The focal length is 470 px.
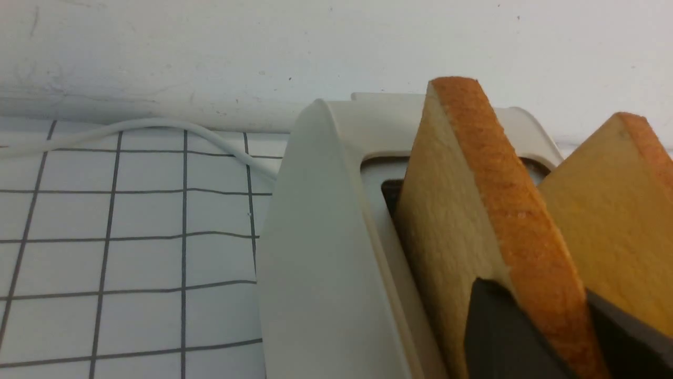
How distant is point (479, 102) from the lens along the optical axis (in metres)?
0.129

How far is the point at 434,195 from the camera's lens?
0.137 metres

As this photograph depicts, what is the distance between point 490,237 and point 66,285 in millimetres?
285

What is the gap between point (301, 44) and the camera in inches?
15.77

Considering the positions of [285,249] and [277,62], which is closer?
[285,249]

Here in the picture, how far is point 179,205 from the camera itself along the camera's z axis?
36.0cm

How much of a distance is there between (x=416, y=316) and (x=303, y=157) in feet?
0.321

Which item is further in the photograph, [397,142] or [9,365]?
[9,365]

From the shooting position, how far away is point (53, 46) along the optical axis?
367 mm

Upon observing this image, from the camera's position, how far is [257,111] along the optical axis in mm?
443

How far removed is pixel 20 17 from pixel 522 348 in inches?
16.02

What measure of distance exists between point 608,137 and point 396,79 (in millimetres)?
291

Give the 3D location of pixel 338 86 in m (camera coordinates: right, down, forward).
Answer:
(-0.002, -0.100, 0.436)

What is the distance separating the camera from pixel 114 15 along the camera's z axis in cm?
36.0

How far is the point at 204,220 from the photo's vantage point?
0.358 m

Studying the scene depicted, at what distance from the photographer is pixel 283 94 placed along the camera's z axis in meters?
0.436

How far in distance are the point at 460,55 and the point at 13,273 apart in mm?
384

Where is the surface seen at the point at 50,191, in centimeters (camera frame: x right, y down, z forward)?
(-20.4, -0.3, 33.7)

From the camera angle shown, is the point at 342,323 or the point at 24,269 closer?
the point at 342,323

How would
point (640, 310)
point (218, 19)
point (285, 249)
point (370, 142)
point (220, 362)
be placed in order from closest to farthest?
point (640, 310) < point (370, 142) < point (285, 249) < point (220, 362) < point (218, 19)

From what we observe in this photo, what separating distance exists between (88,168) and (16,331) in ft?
0.429

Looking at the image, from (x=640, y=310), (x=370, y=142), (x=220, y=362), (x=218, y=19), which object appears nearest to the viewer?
(x=640, y=310)

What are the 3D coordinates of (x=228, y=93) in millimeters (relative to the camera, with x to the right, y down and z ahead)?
(-99, -91, 424)
